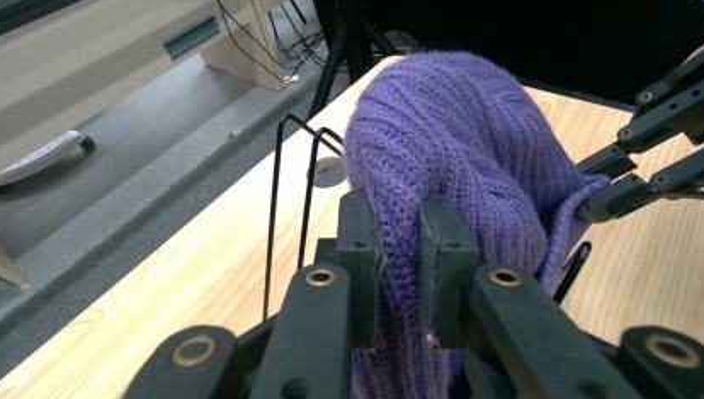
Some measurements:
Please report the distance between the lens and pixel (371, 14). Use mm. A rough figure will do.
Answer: ~1600 mm.
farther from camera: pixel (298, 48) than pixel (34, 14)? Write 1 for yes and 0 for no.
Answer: 1
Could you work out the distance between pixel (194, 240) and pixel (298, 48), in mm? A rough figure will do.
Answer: ~1644 mm.
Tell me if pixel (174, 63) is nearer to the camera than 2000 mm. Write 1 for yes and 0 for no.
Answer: 1
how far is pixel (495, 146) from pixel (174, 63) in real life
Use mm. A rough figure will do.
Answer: ~1363 mm.
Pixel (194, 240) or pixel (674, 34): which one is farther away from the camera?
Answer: Pixel (674, 34).
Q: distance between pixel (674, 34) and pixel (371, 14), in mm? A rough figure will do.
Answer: ~1063 mm.
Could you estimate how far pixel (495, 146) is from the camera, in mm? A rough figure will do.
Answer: ~143 mm.
